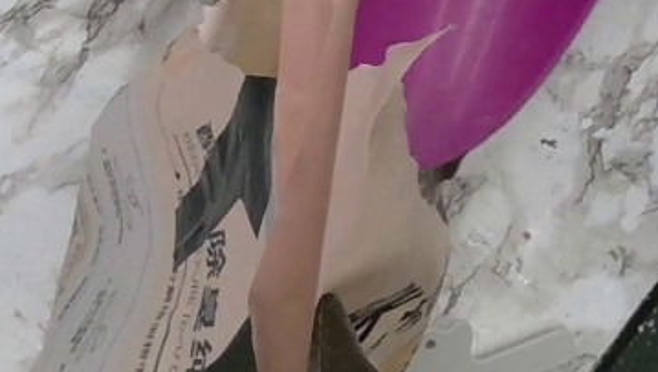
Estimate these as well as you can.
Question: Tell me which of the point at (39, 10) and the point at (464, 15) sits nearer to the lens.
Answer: the point at (464, 15)

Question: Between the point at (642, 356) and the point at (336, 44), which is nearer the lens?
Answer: the point at (336, 44)

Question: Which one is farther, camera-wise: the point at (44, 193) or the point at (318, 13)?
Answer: the point at (44, 193)

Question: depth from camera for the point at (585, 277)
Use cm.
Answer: approximately 41.4 cm

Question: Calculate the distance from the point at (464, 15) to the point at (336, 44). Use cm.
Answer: approximately 9.1 cm

